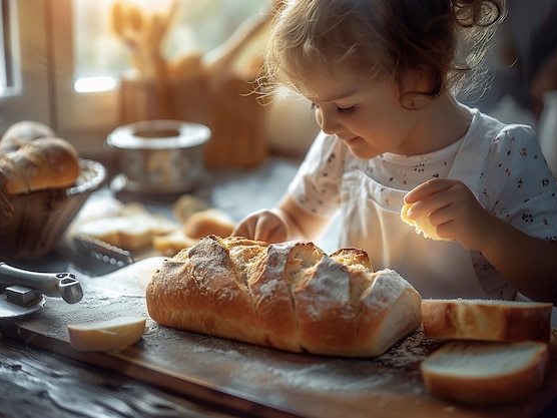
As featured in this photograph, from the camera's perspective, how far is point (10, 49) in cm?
180

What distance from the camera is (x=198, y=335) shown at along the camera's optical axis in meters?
0.96

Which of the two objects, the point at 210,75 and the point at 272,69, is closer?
the point at 272,69

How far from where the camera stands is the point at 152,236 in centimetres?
151

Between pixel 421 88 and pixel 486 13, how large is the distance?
144 mm

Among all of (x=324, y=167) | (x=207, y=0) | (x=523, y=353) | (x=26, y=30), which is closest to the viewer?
(x=523, y=353)

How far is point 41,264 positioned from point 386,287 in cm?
72

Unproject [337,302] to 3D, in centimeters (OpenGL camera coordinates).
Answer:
(7, -11, -87)

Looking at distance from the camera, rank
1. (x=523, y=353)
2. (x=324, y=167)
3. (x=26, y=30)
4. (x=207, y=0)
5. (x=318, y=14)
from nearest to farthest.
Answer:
1. (x=523, y=353)
2. (x=318, y=14)
3. (x=324, y=167)
4. (x=26, y=30)
5. (x=207, y=0)

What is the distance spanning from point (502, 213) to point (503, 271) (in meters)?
0.10

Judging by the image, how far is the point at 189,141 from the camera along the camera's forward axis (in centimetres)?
179

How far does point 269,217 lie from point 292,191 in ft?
0.34

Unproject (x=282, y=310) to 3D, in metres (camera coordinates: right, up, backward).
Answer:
(0.00, -0.12, -0.89)

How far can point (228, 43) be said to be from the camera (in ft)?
6.61

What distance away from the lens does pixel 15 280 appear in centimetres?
103

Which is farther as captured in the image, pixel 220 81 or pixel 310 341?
pixel 220 81

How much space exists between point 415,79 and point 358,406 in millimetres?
480

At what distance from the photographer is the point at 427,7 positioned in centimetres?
101

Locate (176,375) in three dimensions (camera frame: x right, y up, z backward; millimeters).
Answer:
(-111, -182, -844)

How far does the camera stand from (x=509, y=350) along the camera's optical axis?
32.8 inches

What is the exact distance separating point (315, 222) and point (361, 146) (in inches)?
12.6

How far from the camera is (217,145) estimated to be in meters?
2.08

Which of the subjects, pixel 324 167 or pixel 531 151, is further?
pixel 324 167
